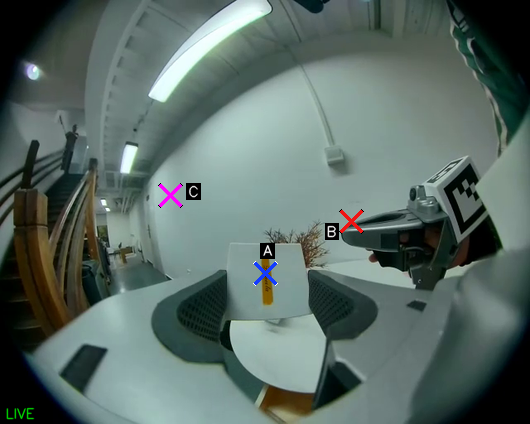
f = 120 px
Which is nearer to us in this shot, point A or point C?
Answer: point A
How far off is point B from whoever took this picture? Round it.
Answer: 23 in
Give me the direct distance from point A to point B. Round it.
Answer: 26 in
